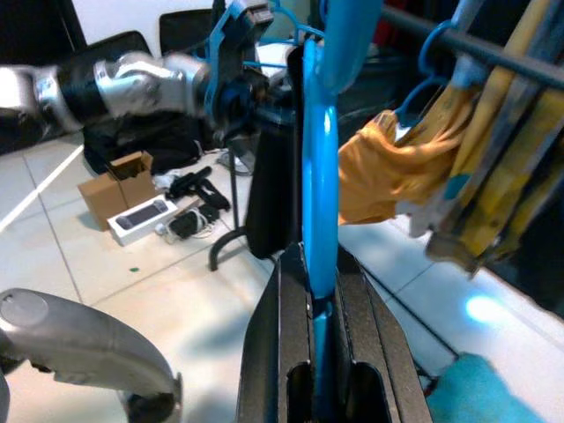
need distance point (508, 212) to point (457, 369)
Measure in millimetres.
=> 539
need distance point (333, 341) to point (393, 145)
Measure in millimetres.
=> 415
need distance point (323, 244) to point (295, 300)
Measure in millimetres.
=> 13
Guess how far point (457, 369) is from the lens. Measure in millimetres.
=> 842
distance from camera to point (333, 341)? Measure in millimetres.
=> 75
Is the distance from the camera to point (58, 367) greater than the distance to point (295, 300)? Reply YES or NO.
=> YES
